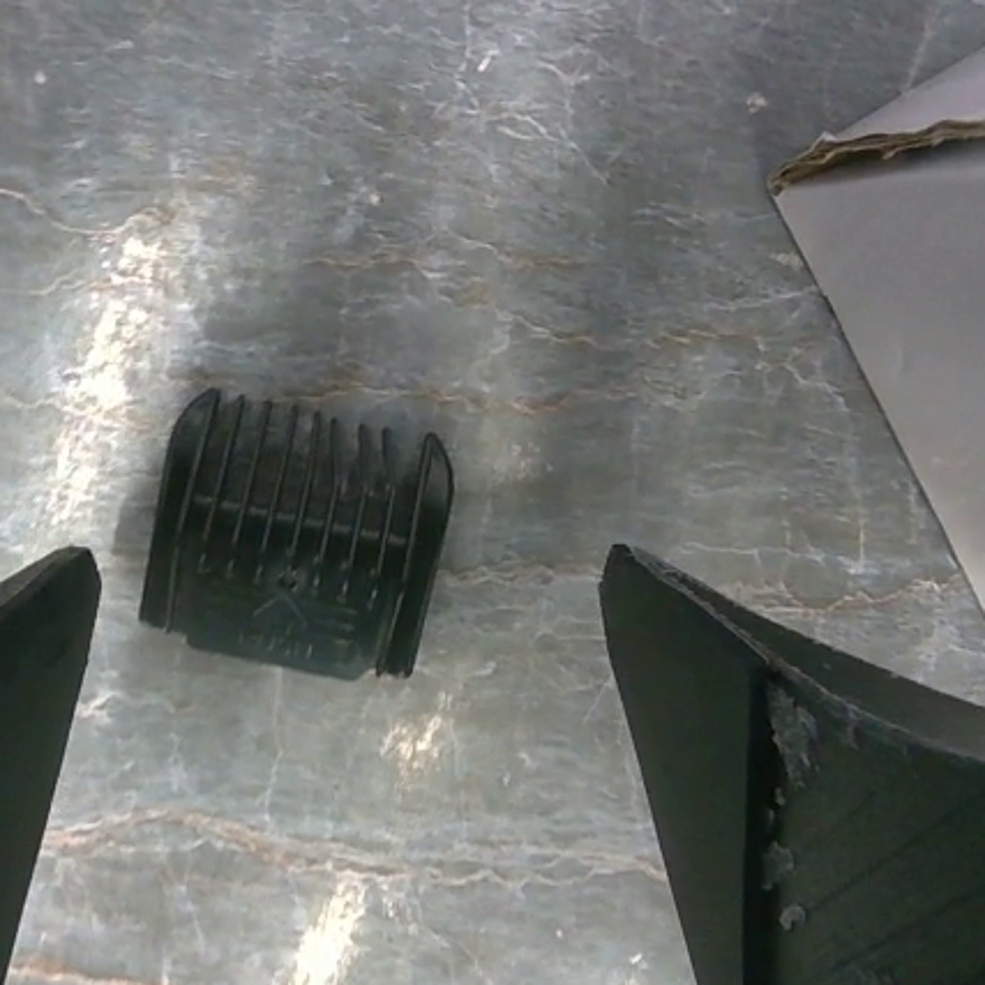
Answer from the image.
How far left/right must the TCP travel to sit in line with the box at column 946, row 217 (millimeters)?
Right: 71 mm

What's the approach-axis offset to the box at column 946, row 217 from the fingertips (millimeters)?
7 mm

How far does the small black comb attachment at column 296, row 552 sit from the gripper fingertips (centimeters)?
1.0 cm

